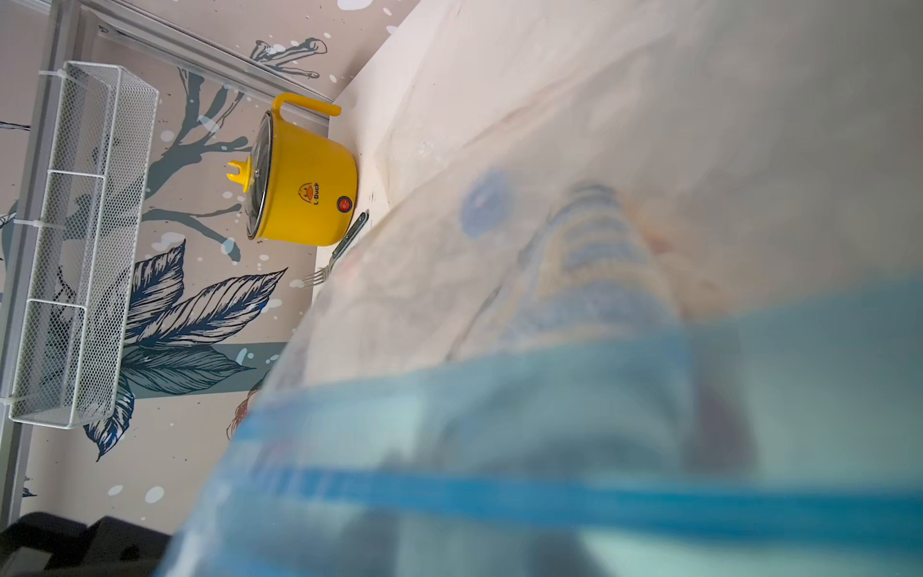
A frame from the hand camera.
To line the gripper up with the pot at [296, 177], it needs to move 8.7 in left.
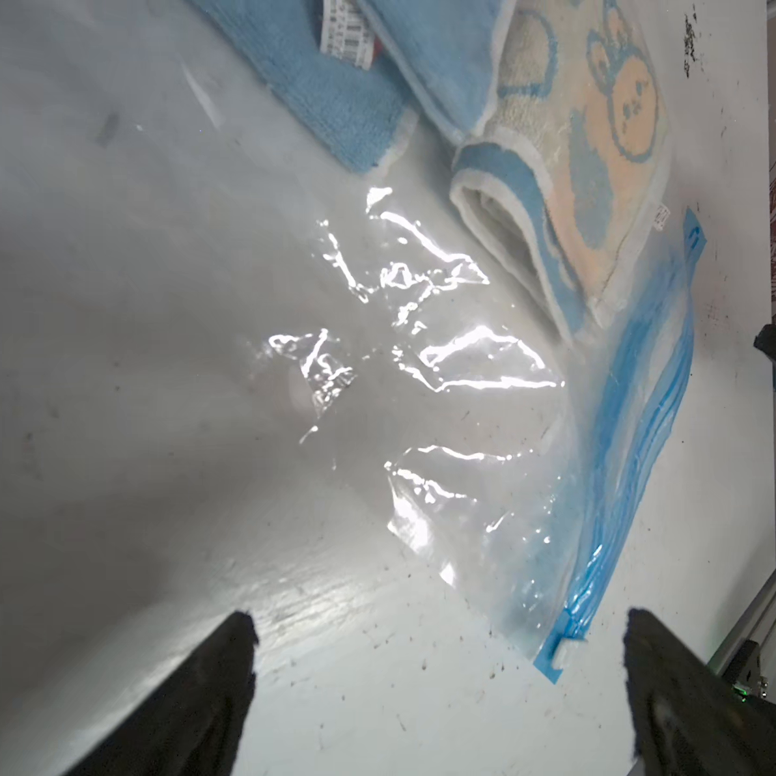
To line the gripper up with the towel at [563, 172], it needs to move 2.0 in right.
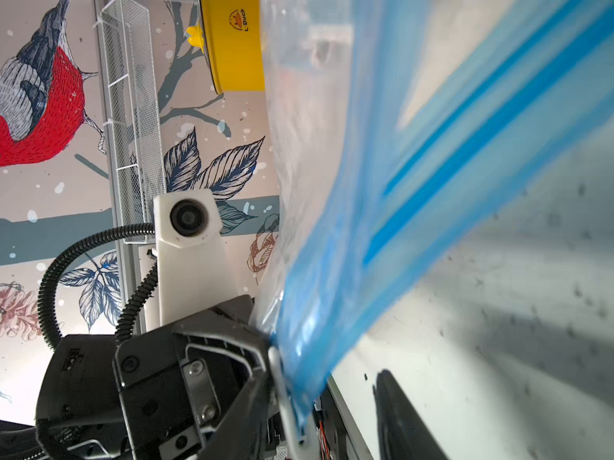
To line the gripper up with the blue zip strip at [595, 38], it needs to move 1.9 in right.
